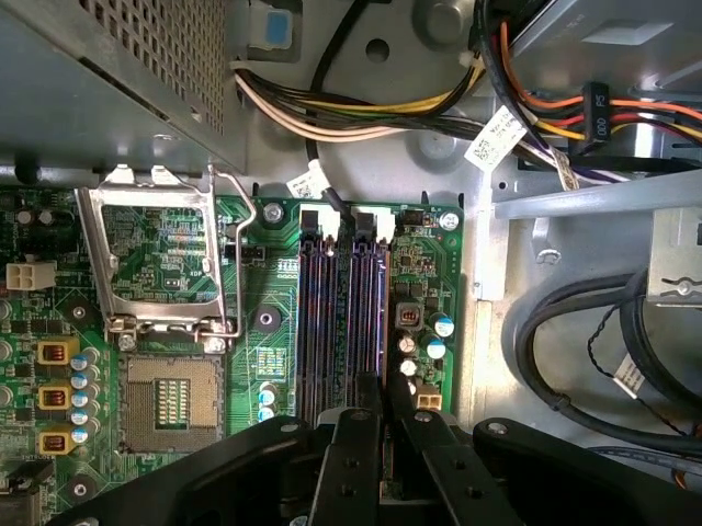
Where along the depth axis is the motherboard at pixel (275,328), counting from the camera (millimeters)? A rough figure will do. 178 millimeters.
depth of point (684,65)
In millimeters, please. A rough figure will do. I'd say 142 millimeters.
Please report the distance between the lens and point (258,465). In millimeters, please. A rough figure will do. I'd say 96 millimeters.
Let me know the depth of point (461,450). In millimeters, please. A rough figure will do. It's about 96 millimeters away.
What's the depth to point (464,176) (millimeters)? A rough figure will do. Somewhere near 189 millimeters.
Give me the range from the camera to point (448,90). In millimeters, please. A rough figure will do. I'd say 185 millimeters.
